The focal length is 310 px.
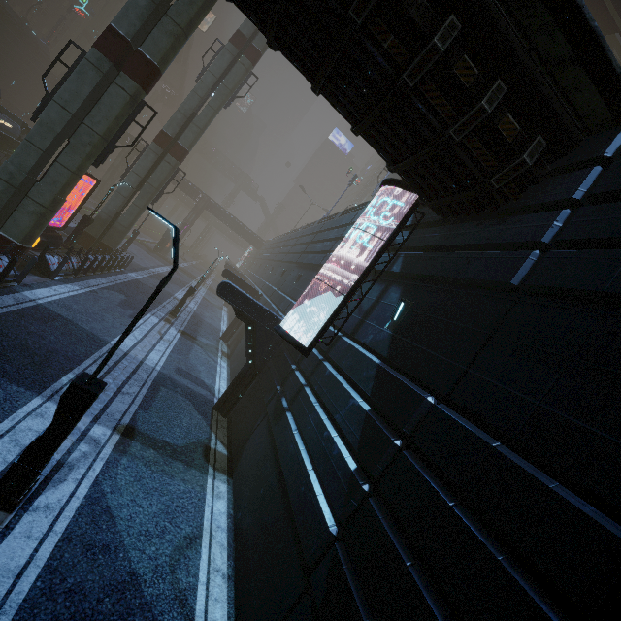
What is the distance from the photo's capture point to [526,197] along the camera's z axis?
21.2 ft

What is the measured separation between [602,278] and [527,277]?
123 cm

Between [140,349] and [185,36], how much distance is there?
1332 cm

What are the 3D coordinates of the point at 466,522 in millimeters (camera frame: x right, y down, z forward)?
(1889, 2571, 3766)

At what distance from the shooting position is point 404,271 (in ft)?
28.7

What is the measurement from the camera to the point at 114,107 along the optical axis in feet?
40.5

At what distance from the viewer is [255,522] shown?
25.0 feet

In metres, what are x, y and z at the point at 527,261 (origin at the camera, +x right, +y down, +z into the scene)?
(3.80, -0.86, 5.45)

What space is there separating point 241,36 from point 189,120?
7.10 m

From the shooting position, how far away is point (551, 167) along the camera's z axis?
6.39m

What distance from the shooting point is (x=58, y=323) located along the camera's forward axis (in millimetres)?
11562

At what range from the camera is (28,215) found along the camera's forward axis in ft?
40.1

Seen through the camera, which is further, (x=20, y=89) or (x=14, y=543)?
(x=20, y=89)

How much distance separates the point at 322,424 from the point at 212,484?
14.7ft

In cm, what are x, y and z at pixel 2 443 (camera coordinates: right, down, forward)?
(-624, 270, 629)

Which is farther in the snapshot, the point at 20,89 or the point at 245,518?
the point at 20,89

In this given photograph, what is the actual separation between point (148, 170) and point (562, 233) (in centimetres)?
2480

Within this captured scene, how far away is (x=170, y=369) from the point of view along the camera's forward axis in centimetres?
1430

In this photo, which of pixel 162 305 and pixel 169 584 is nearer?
pixel 169 584

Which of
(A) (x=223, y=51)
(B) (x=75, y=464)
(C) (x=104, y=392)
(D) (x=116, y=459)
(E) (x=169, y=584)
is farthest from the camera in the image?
(A) (x=223, y=51)

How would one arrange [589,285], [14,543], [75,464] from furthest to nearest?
[75,464] → [14,543] → [589,285]

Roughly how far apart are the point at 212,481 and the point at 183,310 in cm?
1879

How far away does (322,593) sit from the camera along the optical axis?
474 centimetres
